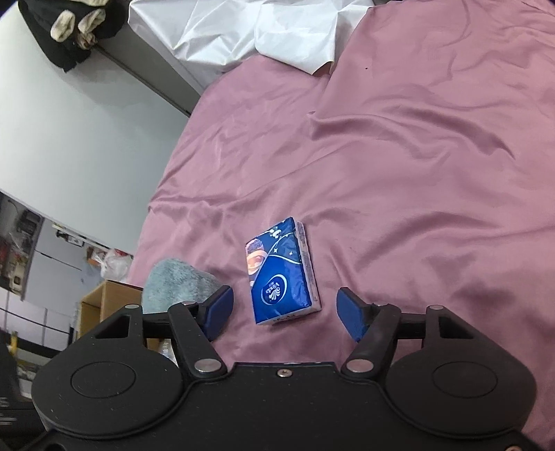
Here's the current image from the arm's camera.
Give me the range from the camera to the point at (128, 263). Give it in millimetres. Around 1204 millimetres.
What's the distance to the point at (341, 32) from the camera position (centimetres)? Around 26 centimetres.
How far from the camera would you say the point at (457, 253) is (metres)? Around 0.12 metres.
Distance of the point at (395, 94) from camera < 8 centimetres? Nope.
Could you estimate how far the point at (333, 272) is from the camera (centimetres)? Around 17 centimetres.
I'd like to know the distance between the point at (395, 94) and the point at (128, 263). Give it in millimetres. Around 1411 millimetres.
